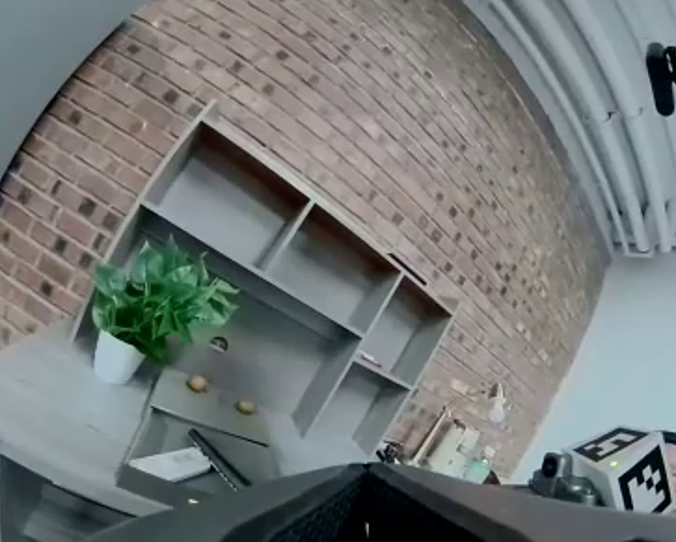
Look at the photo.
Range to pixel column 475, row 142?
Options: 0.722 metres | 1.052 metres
1.052 metres
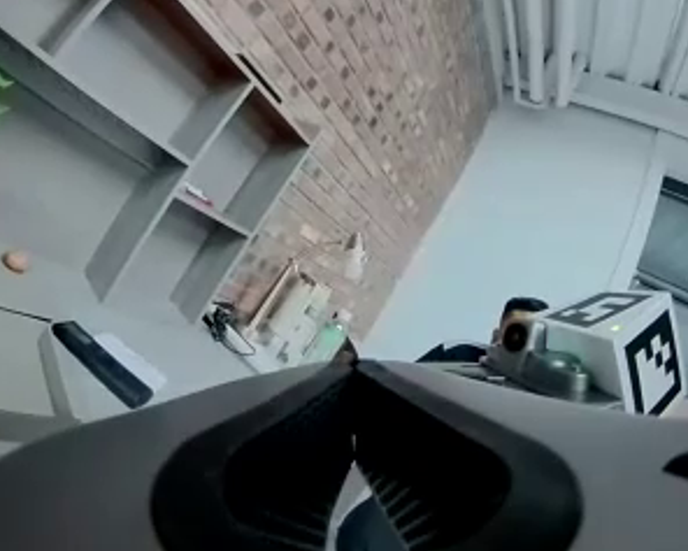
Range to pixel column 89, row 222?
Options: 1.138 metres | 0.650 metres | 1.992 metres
0.650 metres
